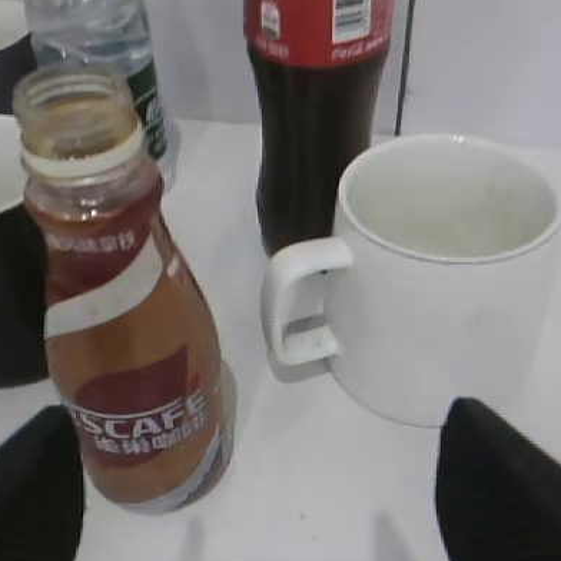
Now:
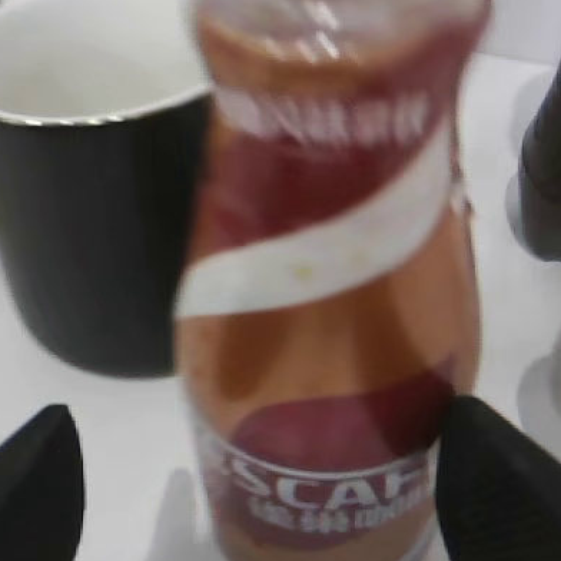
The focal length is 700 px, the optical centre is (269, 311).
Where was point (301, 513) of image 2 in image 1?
[121, 441]
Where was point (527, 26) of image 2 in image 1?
hidden
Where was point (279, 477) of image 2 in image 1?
[105, 420]
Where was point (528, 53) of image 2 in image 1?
hidden
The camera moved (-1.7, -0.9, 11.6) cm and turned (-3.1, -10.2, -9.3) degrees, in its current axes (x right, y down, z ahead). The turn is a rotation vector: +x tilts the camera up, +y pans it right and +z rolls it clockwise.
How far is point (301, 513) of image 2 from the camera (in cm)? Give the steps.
Match in image 1: (121, 441)
Lens distortion: small
Without the rotation = (121, 441) rotated by (3.1, 10.2, 9.3) degrees = (233, 385)
Disparity in y = 385 − 513 = -128 px
Pixels from centre = 385 − 311 = 74 px
Depth = (focal length × move down − pixels from centre × move ahead) ÷ disparity = (700 × (-0.9) − 74 × 11.6) ÷ (-128) = (-630 − 858.4) ÷ (-128) = -1488.4 ÷ (-128) = 11.6 cm
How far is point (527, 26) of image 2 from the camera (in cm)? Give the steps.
Match in image 1: hidden, so can't triangulate
Depth ≈ 32.3 cm
